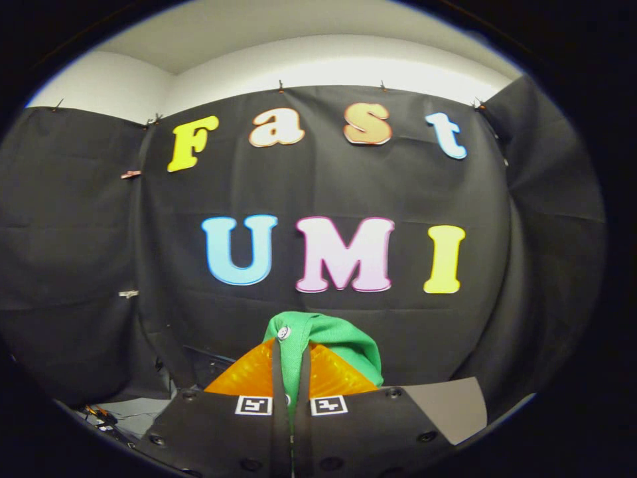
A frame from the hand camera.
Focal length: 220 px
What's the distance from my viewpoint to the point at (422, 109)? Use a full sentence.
The photo places the point at (422, 109) at a depth of 75.8 cm.
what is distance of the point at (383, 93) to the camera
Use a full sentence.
The camera is separated from the point at (383, 93) by 77.7 cm.
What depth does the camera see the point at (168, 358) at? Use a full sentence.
Relative to the camera, the point at (168, 358) sits at a depth of 82.5 cm.
